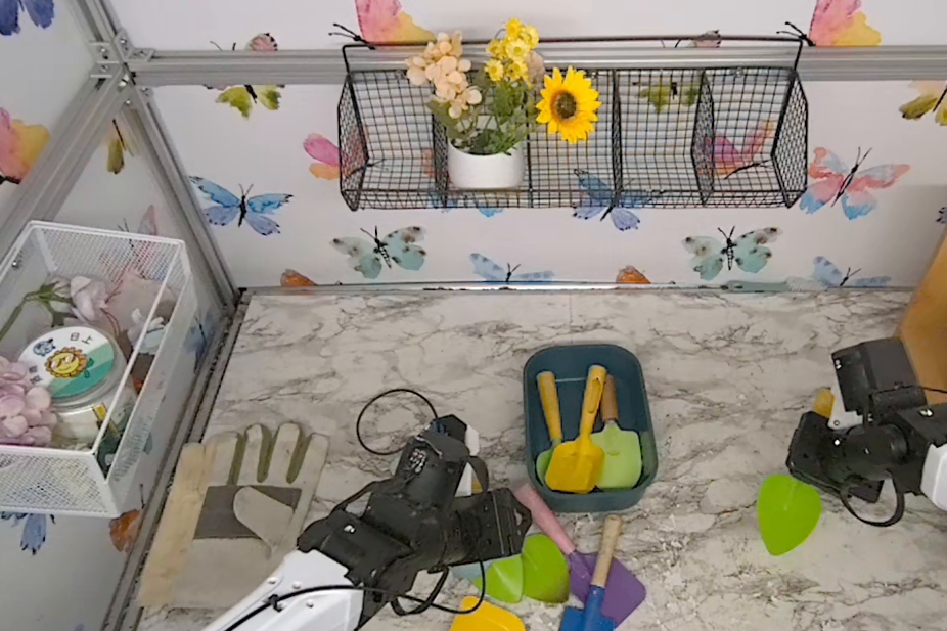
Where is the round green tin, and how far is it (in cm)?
(76, 365), 66.8 cm
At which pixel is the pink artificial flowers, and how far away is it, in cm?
(21, 415), 61.2 cm
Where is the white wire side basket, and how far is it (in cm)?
(58, 385), 65.5 cm
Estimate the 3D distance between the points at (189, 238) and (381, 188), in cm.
35.7
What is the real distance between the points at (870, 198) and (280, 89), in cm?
84.1
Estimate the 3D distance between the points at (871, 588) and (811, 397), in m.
0.288
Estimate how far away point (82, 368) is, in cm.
66.6
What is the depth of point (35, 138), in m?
0.839
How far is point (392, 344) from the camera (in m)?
1.172
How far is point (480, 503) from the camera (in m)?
0.750
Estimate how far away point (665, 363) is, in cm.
115.3
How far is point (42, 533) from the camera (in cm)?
85.2
